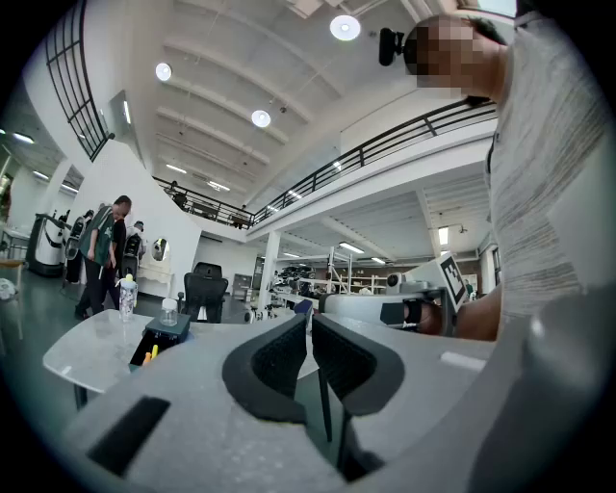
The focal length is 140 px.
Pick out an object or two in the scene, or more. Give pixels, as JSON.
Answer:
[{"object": "box", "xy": [165, 335]}]

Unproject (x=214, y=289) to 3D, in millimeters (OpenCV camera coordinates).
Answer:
(-1104, 559, 1491)

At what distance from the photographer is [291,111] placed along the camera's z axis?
11.060ft

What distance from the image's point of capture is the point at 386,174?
5.675 feet

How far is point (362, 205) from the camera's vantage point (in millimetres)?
2152

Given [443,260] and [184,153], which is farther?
[184,153]

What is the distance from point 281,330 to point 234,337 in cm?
2.7

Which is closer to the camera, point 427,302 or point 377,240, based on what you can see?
point 427,302

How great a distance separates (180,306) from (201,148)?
6.094 metres

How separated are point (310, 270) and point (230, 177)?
5.807m

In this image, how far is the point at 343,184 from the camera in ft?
7.368

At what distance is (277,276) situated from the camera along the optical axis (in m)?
3.476

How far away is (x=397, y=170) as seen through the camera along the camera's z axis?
1605 millimetres

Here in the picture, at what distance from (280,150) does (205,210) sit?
11.821 feet

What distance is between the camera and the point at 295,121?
3.710m

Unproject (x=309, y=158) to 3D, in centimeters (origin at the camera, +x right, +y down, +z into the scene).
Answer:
(4.0, -244.4, 389.9)

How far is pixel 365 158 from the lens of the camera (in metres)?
2.365

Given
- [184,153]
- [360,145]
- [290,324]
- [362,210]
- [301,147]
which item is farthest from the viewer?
[184,153]
